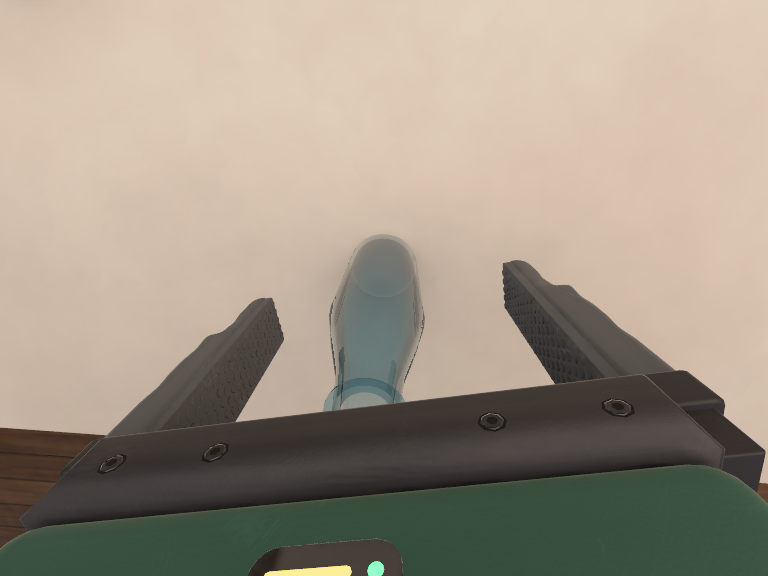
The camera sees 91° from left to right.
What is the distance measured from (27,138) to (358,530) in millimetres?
334

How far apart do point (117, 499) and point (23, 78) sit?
11.92 inches

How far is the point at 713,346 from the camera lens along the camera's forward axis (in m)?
0.288

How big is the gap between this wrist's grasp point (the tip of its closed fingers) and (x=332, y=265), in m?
0.101

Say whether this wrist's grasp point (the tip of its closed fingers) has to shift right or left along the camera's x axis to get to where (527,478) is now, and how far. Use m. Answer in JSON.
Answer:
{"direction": "right", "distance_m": 0.019}

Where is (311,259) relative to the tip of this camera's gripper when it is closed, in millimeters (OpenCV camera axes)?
(-54, -28, 89)

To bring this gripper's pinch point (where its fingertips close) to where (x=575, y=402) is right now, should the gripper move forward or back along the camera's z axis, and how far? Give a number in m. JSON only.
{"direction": "back", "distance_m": 0.119}

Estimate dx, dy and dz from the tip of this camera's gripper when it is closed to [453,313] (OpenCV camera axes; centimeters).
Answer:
(5.0, 1.2, 10.0)

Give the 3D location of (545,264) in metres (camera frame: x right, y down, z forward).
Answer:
(0.115, -0.017, 0.270)

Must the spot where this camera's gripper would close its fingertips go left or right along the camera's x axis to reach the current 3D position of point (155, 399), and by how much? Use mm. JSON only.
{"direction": "left", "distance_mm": 69}

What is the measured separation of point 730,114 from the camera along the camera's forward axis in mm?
232

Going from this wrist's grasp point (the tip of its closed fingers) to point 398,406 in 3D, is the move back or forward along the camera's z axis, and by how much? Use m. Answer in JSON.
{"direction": "back", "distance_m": 0.112}

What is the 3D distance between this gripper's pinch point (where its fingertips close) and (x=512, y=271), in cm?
5.9

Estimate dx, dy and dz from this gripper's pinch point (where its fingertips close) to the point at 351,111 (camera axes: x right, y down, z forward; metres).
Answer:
(-0.022, -0.118, 0.053)

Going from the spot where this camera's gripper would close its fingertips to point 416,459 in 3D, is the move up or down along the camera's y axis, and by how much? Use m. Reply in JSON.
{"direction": "down", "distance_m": 0.020}

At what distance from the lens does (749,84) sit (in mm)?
226

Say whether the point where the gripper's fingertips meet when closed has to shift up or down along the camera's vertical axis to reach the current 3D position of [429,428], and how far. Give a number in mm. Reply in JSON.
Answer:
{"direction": "down", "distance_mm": 17}

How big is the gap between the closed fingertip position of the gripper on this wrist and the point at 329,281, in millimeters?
104

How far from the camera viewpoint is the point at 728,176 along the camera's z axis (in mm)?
245

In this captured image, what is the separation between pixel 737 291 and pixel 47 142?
19.16 inches
